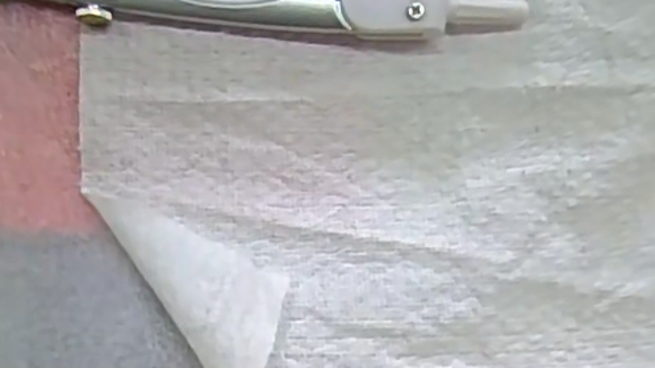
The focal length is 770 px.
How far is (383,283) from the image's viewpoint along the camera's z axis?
6.73 inches

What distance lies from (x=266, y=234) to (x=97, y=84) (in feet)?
0.169

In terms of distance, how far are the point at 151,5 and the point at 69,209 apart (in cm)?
5.0

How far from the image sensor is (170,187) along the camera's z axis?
0.570ft

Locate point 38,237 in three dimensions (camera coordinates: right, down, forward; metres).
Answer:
(-0.064, 0.012, 0.169)

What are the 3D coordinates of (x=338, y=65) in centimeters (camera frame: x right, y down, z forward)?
(0.3, -2.8, 18.1)

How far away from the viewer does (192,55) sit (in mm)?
178

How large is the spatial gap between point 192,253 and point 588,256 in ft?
0.302

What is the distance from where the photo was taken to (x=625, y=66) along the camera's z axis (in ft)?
0.600

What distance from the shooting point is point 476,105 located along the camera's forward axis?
0.182m

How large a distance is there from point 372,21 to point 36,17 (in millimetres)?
76

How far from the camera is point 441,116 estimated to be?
0.181 metres

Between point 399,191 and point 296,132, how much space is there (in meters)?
0.027

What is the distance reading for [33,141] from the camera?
0.570 feet

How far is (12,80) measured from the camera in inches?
6.89

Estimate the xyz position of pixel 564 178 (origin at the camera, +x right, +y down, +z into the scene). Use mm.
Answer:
(55, -1, 182)

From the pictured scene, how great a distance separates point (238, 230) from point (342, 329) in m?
0.032

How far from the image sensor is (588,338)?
18.2 centimetres
